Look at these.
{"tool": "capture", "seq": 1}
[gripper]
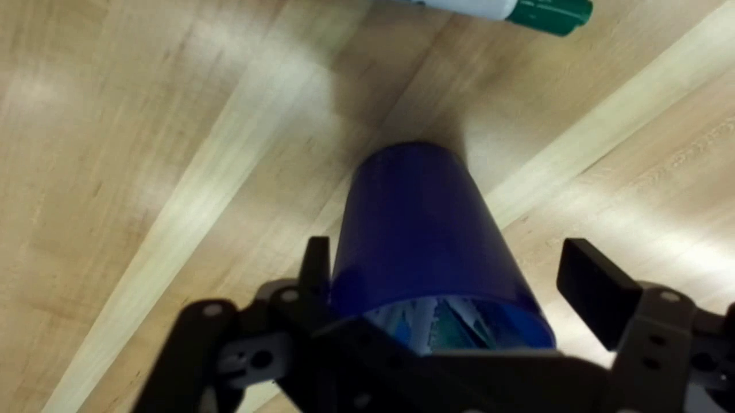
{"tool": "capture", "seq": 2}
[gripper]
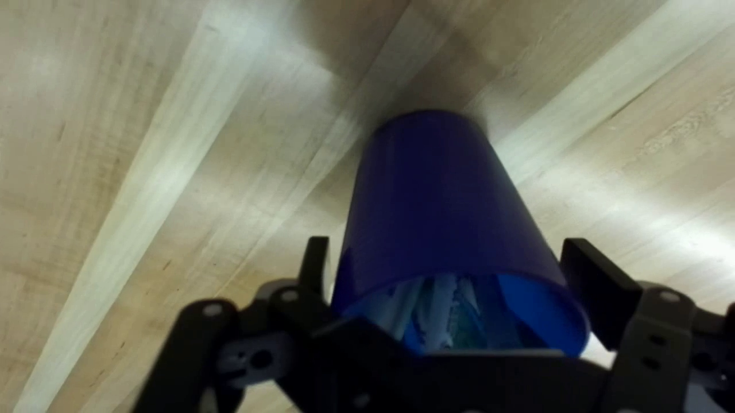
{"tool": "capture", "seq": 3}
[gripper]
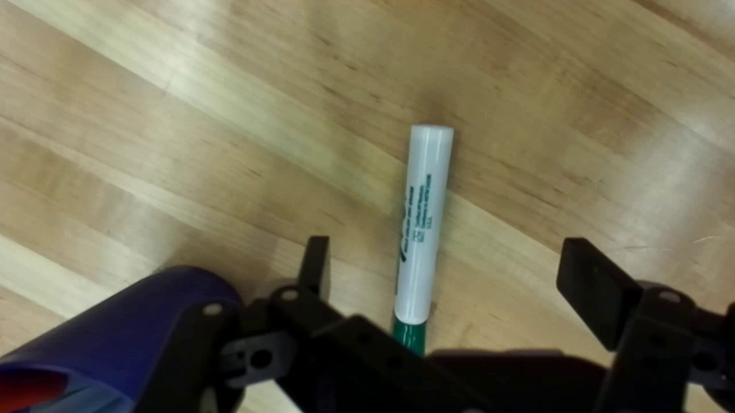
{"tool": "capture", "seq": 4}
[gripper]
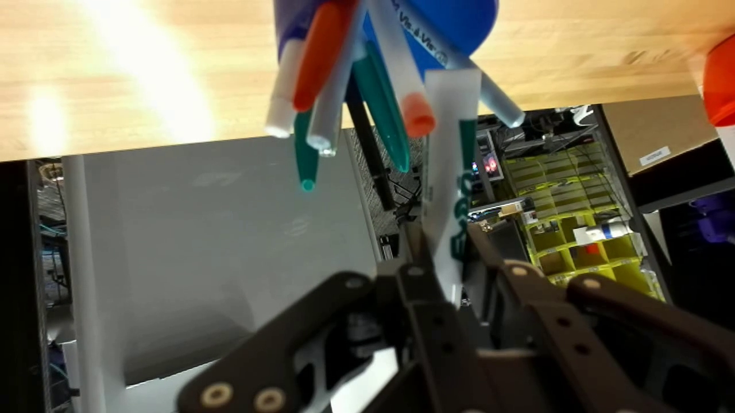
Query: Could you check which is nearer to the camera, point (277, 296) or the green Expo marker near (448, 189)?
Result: the green Expo marker near (448, 189)
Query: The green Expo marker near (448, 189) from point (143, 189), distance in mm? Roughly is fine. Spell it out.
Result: one thousand ninety-five millimetres
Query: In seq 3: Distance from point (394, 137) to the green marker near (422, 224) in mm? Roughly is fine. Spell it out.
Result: forty-three millimetres
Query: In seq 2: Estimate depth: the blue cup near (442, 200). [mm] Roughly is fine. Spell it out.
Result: one hundred thirty-one millimetres
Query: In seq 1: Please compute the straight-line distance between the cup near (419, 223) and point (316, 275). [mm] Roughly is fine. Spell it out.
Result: forty-two millimetres
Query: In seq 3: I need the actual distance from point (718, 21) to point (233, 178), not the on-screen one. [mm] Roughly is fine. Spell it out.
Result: two hundred twenty-six millimetres
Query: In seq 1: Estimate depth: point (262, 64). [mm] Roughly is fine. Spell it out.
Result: one hundred seventy-five millimetres
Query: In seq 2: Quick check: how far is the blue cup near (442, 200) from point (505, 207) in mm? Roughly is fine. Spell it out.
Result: twenty-one millimetres
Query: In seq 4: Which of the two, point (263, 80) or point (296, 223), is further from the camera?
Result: point (296, 223)
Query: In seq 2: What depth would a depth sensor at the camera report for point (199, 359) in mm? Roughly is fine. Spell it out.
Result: eighty-nine millimetres
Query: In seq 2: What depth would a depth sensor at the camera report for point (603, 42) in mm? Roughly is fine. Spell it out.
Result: one hundred sixty-five millimetres
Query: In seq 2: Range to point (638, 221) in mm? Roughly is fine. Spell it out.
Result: two hundred thirty-two millimetres
